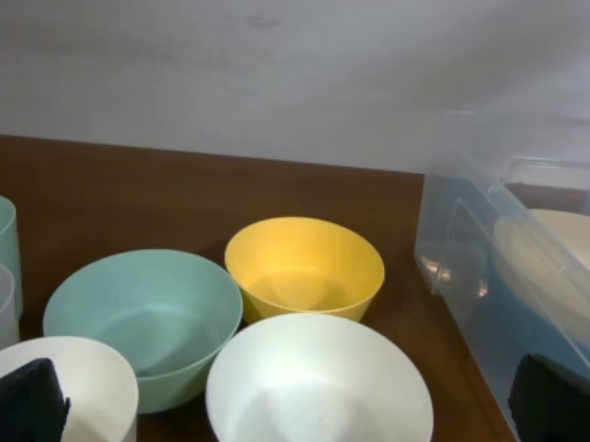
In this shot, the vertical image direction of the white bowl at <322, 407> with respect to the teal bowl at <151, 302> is down.
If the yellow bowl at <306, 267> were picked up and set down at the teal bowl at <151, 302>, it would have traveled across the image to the left.
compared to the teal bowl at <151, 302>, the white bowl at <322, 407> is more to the right in this shot.
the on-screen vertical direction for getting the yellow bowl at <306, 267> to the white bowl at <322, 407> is down
